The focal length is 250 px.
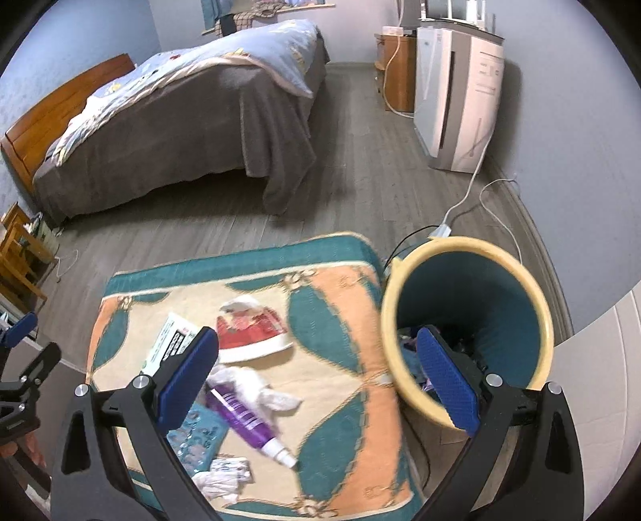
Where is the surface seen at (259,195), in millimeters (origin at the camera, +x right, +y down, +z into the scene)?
(-209, -240, 852)

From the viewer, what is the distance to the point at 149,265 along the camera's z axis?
721mm

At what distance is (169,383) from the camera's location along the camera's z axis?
6.4 centimetres

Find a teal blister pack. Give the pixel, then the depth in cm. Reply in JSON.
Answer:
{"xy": [196, 437], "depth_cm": 20.7}

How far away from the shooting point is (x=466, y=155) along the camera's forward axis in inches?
30.28

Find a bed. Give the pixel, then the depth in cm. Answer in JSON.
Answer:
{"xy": [180, 128], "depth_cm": 60.3}

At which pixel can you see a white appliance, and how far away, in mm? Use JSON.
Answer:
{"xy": [457, 96], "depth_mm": 595}

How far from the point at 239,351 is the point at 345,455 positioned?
175mm

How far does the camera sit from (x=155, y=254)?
0.75 meters

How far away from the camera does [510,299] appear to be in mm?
300

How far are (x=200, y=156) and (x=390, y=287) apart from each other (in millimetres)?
703

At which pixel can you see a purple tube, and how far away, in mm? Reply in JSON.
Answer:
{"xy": [248, 421], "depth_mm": 218}

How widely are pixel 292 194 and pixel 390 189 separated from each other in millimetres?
337

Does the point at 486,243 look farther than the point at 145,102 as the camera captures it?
No

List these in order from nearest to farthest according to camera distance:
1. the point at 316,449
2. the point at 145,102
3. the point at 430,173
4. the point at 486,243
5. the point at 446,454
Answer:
the point at 316,449 < the point at 486,243 < the point at 446,454 < the point at 145,102 < the point at 430,173

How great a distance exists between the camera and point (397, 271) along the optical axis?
0.29 meters

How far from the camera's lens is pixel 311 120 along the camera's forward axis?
4.025 feet

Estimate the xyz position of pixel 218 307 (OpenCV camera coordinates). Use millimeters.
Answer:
(-144, 66, 333)

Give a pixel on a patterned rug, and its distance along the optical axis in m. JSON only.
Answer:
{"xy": [341, 321], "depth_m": 0.298}

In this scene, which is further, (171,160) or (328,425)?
(171,160)

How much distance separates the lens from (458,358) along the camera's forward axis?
7.8 centimetres

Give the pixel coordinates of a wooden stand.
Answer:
(20, 257)

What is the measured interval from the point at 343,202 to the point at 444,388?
2.450ft
